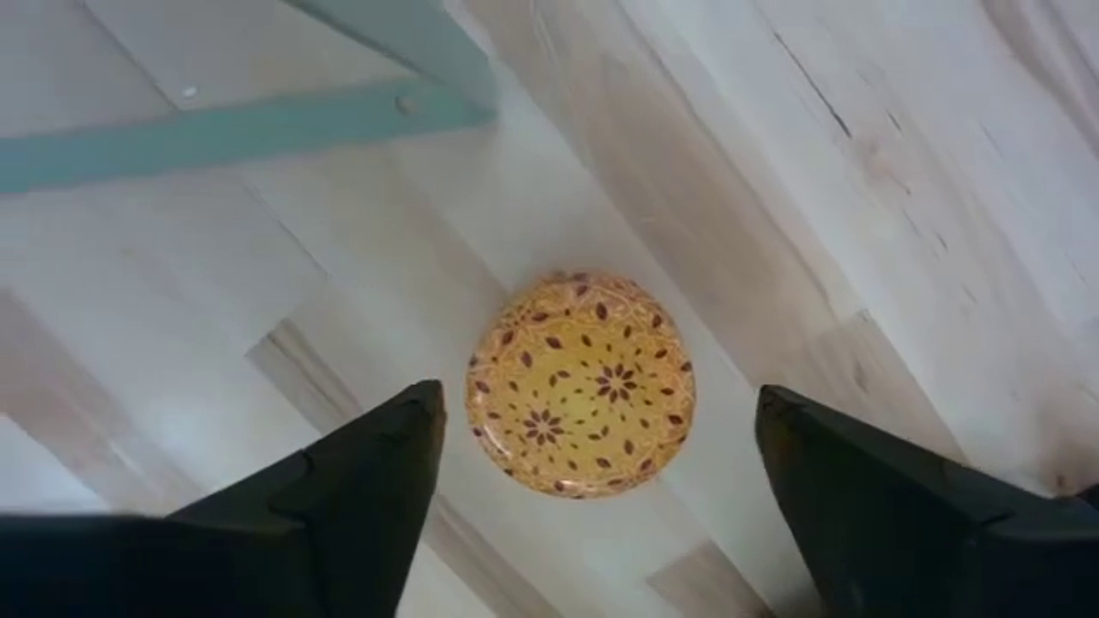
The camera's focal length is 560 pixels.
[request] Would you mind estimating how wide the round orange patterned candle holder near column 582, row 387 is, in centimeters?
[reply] Around 6.2cm, I'd say.
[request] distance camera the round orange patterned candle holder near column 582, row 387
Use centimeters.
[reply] It's 14.7cm away.
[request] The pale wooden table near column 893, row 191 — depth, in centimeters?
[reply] The camera is 16.9cm from the pale wooden table near column 893, row 191.
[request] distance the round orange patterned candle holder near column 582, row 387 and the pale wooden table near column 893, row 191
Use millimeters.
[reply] My estimate is 114mm.
